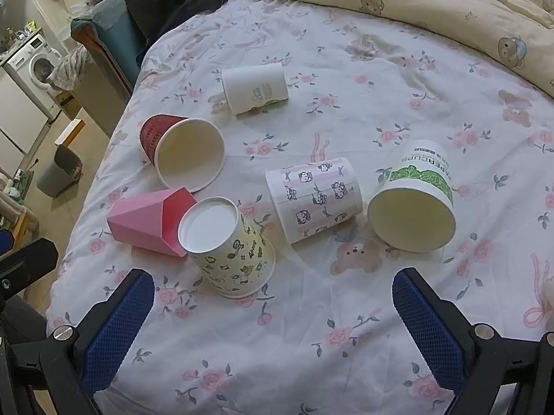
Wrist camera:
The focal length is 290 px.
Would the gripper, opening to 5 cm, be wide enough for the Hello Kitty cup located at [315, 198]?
No
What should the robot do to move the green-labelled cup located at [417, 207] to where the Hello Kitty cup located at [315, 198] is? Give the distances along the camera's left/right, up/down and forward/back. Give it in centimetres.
left by 7.3, up by 0.6 and forward by 3.4
